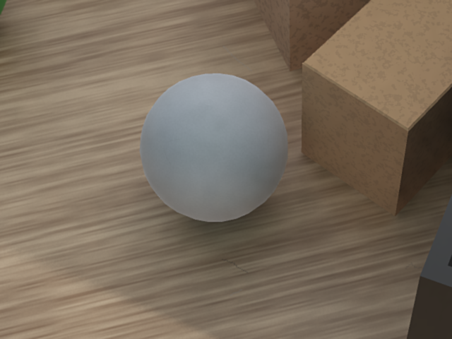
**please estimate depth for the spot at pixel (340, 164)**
48.4 centimetres.

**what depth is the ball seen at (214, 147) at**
43.4 centimetres.

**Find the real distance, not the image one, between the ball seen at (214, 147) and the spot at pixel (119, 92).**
11.3 centimetres.

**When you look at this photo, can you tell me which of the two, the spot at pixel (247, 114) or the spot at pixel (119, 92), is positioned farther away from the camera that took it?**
The spot at pixel (119, 92).

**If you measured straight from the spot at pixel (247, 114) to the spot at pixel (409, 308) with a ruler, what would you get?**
11.1 centimetres.

